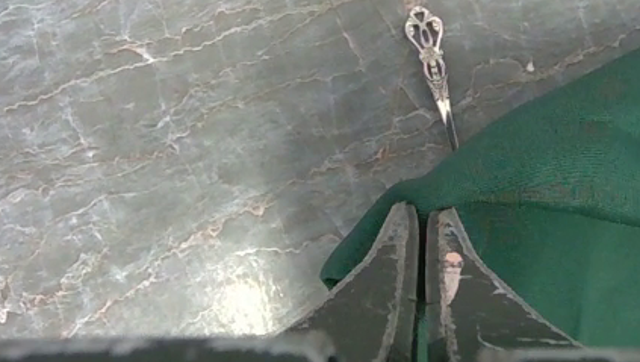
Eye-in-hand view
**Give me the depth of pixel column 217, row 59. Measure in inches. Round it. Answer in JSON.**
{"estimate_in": 13}

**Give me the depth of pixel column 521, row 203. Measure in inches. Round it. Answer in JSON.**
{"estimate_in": 13}

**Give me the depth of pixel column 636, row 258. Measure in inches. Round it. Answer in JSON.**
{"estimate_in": 14}

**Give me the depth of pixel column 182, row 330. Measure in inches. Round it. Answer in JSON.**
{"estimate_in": 13}

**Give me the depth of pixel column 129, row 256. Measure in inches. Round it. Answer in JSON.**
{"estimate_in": 13}

